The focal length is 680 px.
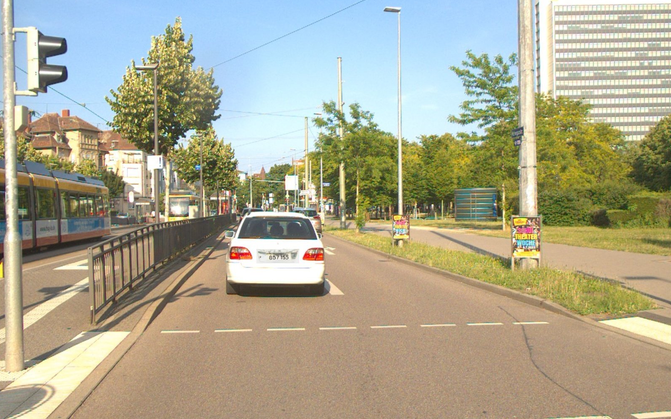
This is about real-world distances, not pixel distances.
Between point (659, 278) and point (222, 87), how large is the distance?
12.9 m

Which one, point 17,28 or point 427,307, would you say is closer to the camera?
point 17,28

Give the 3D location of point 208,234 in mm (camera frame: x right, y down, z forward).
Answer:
(-6083, 1147, 32407)

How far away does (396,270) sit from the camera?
57.5 ft

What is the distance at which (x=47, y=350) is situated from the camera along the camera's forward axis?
7392 mm

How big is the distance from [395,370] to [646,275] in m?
8.66

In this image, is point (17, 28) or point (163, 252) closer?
point (17, 28)

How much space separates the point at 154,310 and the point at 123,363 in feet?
9.46

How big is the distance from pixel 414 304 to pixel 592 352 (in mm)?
3960

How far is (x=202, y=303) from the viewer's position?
11121 millimetres

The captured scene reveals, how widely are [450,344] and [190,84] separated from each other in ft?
46.6

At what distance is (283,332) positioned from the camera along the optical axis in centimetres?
862

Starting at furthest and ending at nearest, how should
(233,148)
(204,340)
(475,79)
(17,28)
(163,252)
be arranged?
(233,148) > (475,79) > (163,252) > (204,340) > (17,28)

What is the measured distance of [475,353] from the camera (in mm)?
7237

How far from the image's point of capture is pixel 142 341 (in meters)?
8.08

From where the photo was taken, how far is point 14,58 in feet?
21.2

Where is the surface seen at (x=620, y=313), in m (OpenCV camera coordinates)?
(4.05, 1.40, 9.65)

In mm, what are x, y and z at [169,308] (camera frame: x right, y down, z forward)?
(-2612, 1480, 10635)

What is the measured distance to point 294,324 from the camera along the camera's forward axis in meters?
9.10

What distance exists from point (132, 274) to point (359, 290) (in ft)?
13.9

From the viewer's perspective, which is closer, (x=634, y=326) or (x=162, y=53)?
(x=634, y=326)

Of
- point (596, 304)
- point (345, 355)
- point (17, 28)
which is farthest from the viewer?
point (596, 304)

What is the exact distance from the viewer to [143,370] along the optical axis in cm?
653
